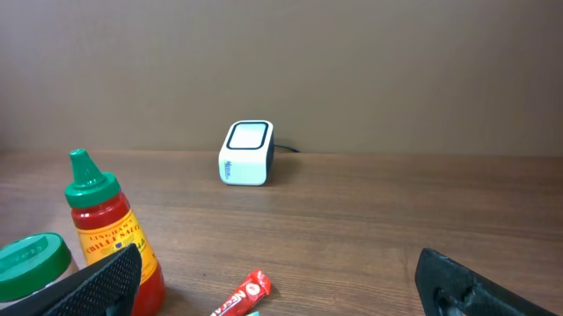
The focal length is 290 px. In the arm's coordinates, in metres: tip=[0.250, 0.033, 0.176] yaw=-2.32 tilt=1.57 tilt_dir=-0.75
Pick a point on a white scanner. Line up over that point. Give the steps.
White scanner: pixel (246, 154)
Spot straight below the gripper: below the image
Offset right in the image ≈ -0.070 m
Offset up in the image ≈ 0.397 m
Image right, in the arm's axes = (cos(yaw), sin(yaw)) = (cos(-2.32), sin(-2.32)) = (-0.681, -0.732)
Image up, in the arm's axes = (-sin(yaw), cos(yaw)) = (0.732, -0.681)
Move = offset right × image right + offset up × image up = -0.070 × (-0.681, -0.732) + 0.397 × (0.732, -0.681) = (0.338, -0.219) m
Target = tip + move = (0.250, 0.033) + (0.338, -0.219) = (0.588, -0.186) m
Distance to move = √(0.338² + (-0.219)²) = 0.403 m
Lined up before moving (within 0.02 m)? 0.403 ≥ 0.02, so no
